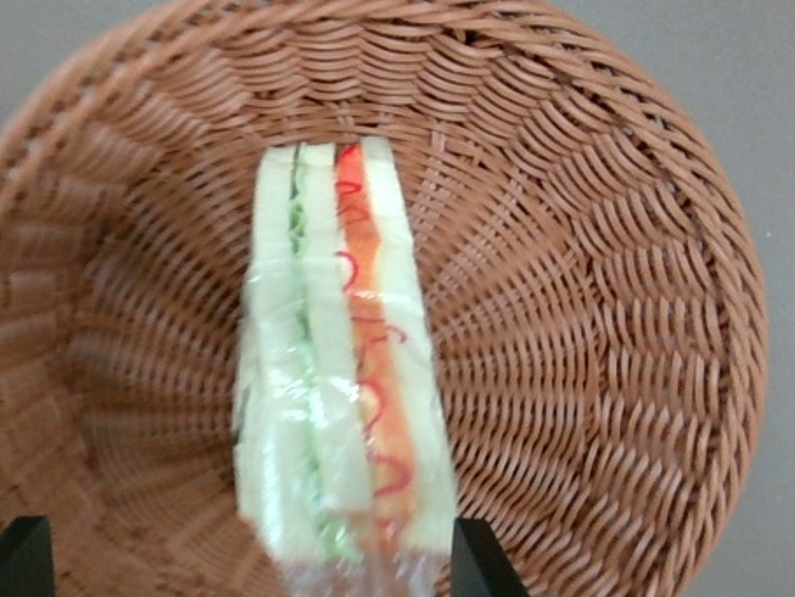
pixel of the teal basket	No teal basket visible.
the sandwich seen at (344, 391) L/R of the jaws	Right.
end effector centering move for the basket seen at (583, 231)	11.9cm right, 6.6cm up.
